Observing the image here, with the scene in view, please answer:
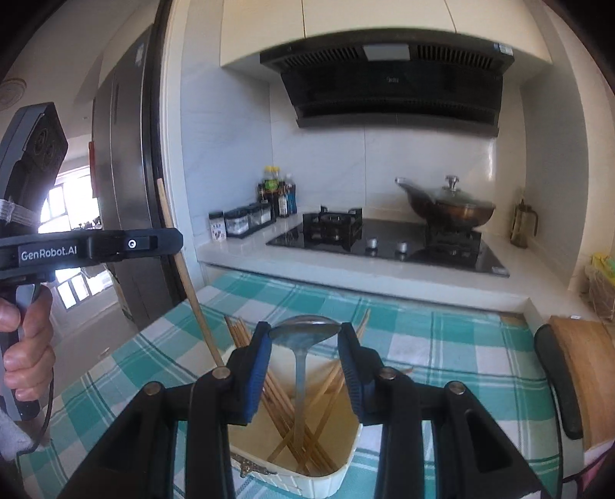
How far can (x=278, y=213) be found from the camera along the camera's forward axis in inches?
42.95

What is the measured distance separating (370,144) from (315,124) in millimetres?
255

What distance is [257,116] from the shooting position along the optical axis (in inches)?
37.21

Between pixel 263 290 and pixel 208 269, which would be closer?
pixel 263 290

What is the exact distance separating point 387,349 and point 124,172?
3.834ft

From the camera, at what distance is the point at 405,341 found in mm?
400

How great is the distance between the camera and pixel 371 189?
1003mm

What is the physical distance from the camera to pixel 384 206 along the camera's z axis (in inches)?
39.55

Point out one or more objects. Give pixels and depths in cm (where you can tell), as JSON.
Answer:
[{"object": "cream utensil box", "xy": [338, 470]}, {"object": "metal spoon", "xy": [306, 331], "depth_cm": 12.6}, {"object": "loose chopsticks", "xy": [285, 415], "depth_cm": 22.1}]

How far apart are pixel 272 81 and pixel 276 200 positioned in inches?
25.49

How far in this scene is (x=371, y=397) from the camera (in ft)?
0.234

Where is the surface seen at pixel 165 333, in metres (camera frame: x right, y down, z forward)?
(-0.307, 0.153, 0.447)

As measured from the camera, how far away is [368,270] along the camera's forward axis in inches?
21.83

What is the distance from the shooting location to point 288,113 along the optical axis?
3.275ft

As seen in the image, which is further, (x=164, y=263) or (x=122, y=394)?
(x=164, y=263)

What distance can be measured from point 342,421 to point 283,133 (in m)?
1.198

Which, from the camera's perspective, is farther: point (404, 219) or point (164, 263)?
point (404, 219)

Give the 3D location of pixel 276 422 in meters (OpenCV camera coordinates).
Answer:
(-0.030, 0.174, 0.217)
